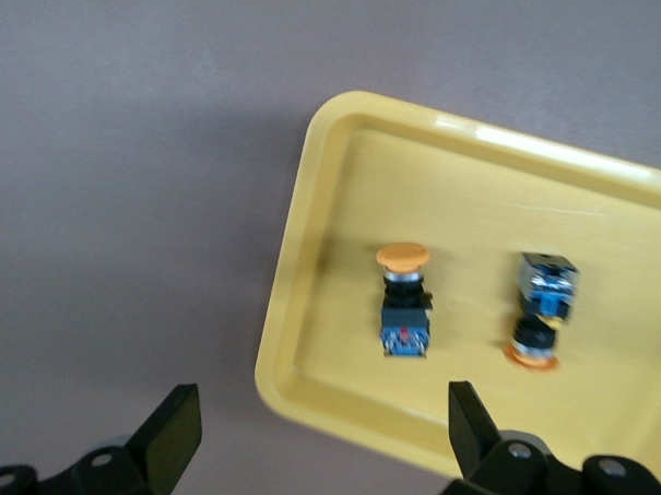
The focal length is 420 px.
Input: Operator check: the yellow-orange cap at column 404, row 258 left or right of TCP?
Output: right
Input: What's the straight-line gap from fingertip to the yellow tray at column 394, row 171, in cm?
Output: 19.0
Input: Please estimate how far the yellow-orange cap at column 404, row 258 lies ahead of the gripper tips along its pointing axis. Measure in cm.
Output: 13.5
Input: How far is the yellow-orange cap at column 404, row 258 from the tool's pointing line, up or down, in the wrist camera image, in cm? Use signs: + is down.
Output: -2.8
